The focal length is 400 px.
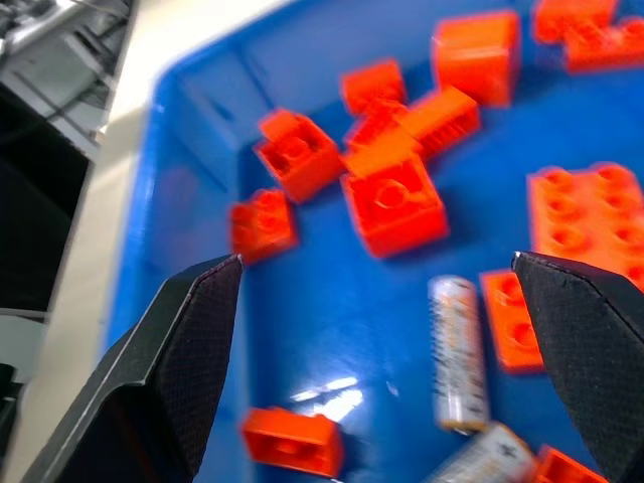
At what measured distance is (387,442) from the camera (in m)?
0.130

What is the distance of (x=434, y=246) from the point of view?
0.533 feet

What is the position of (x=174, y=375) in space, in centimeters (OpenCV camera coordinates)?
(-2.3, 2.1, 6.3)

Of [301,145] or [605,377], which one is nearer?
[605,377]

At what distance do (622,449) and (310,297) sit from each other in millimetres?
119

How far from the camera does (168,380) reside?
0.061 metres

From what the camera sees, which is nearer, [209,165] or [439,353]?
[439,353]

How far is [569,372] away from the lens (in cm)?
7.9

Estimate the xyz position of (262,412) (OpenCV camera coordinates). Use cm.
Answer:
(-1.9, 5.9, 13.6)

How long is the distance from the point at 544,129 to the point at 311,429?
0.514ft

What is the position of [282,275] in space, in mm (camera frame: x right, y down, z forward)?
(-17, 16, 183)

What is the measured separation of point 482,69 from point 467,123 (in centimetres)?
2.4

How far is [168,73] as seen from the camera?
8.40 inches

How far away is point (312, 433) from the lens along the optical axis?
0.410 ft

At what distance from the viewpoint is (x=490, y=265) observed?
150 millimetres

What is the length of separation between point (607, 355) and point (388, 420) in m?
0.081

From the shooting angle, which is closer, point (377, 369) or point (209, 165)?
point (377, 369)

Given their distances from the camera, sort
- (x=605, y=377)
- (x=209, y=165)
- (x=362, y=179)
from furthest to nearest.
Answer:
(x=209, y=165)
(x=362, y=179)
(x=605, y=377)

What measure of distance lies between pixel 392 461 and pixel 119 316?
0.098 metres

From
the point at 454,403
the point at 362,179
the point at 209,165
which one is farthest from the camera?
the point at 209,165

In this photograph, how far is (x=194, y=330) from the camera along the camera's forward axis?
0.071 m

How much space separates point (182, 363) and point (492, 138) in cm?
16.8

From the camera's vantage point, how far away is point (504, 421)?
0.121 meters
